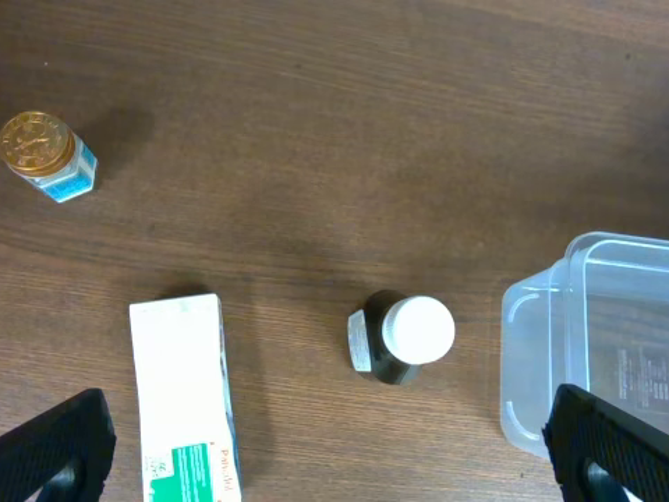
Suppose the white cap at (403, 339) and the small gold-capped jar at (48, 155) swapped spots. In the image, which side of the small gold-capped jar at (48, 155) would the white cap at (403, 339) then be on: left or right?
Left
If a horizontal line sweeps up the photo from its bottom edge, which would it touch first, the white cap at (403, 339) or the small gold-capped jar at (48, 155)?
The white cap
Is the small gold-capped jar at (48, 155) closer to the image's right edge than to its left edge?
No
